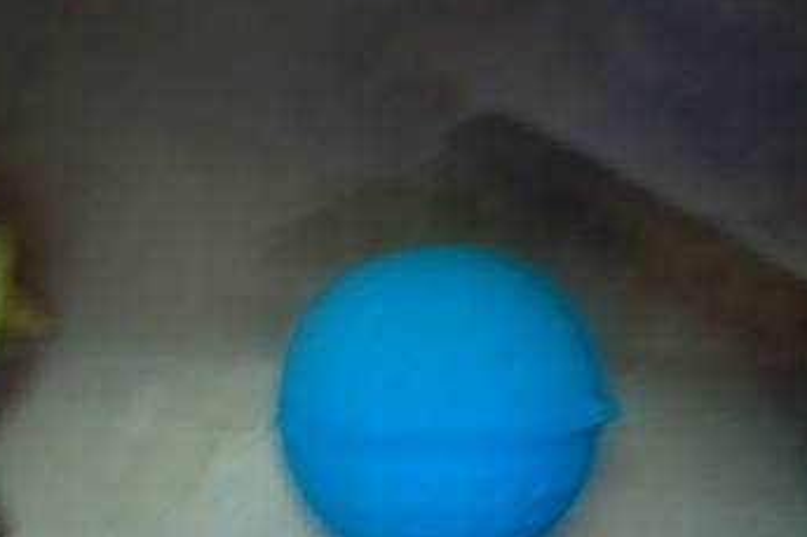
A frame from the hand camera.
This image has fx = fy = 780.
I'd like to know the width of the ball @ (446,404). (in mm) Leave out the unit.
38

depth from camera for the ball @ (446,404)
(in mm) Leave out the unit.
81

